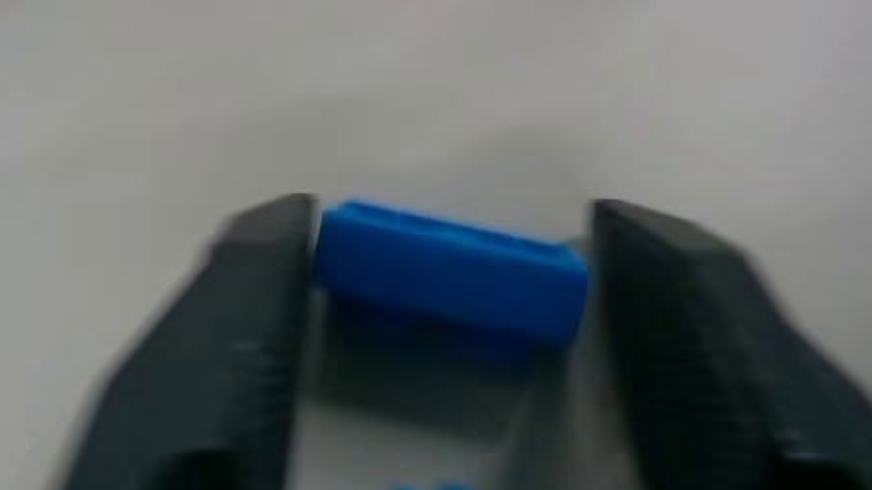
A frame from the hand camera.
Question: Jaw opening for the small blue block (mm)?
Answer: about 12mm

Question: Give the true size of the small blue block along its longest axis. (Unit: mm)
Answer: about 33mm

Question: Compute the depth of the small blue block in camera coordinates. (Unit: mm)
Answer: about 91mm

